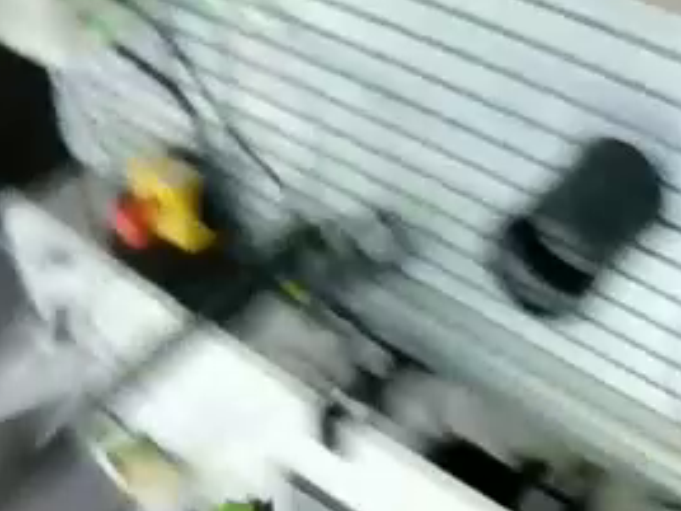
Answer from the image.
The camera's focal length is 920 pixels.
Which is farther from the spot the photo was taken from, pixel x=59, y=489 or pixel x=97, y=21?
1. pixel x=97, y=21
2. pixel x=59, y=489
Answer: 2
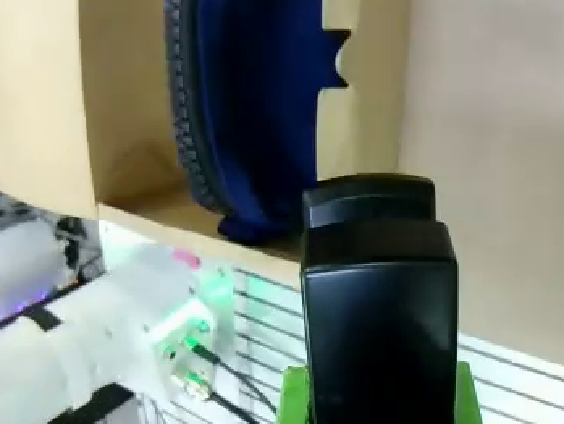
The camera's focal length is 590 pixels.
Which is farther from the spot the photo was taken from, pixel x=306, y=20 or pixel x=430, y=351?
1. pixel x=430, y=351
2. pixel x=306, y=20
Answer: 2
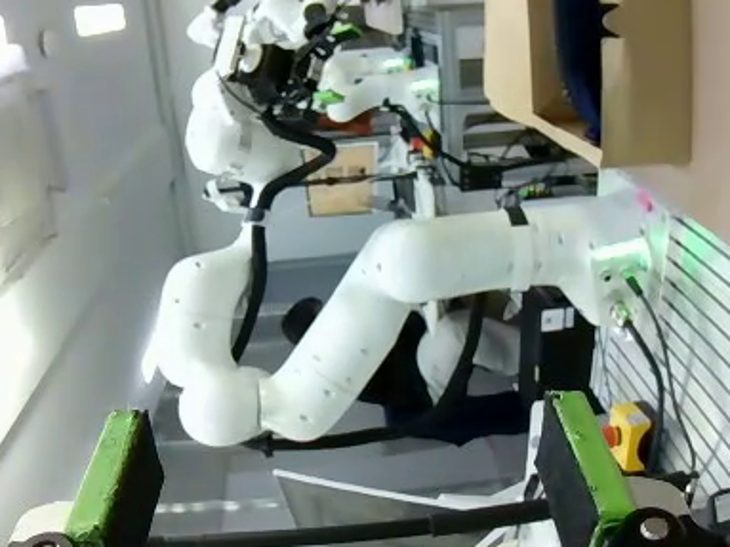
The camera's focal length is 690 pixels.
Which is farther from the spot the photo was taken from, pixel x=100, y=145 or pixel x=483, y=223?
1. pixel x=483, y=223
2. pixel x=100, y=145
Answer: 2
